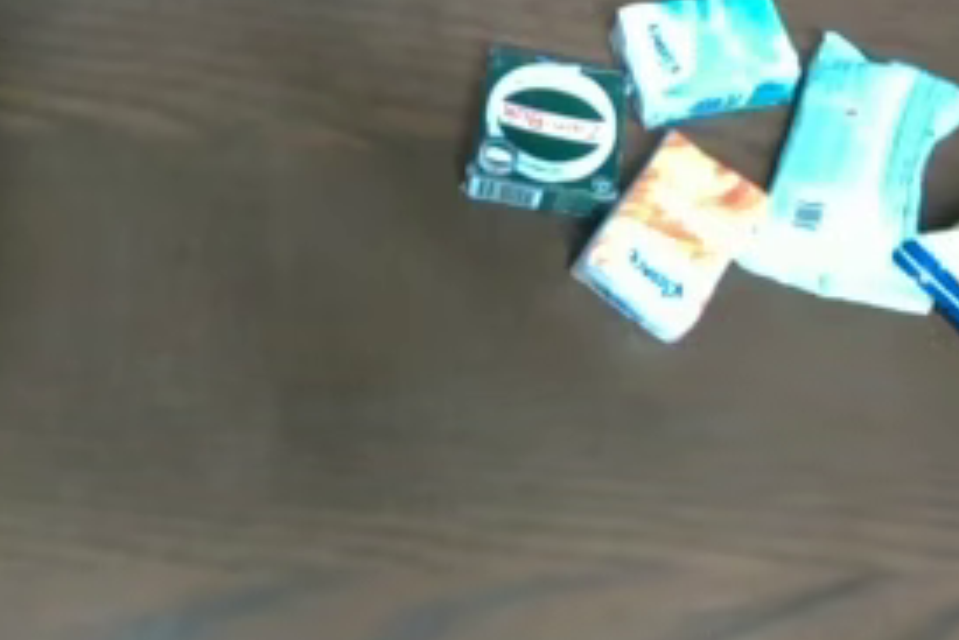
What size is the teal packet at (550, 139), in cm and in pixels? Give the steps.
True size ≈ 6.6 cm
Edge pixels: (537, 209), (566, 61)
Size in the image = sqrt((566 - 537)^2 + (209 - 61)^2) = 151 px
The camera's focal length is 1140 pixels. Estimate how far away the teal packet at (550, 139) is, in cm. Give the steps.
Distance = focal length * true size / size in the image = 1140 * 6.6 / 151 = 49.8 cm
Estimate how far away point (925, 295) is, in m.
0.480
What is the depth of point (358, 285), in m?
0.469
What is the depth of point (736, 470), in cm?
46.4
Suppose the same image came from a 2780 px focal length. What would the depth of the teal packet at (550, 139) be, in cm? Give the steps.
Distance = focal length * true size / size in the image = 2780 * 6.6 / 151 = 121.5 cm
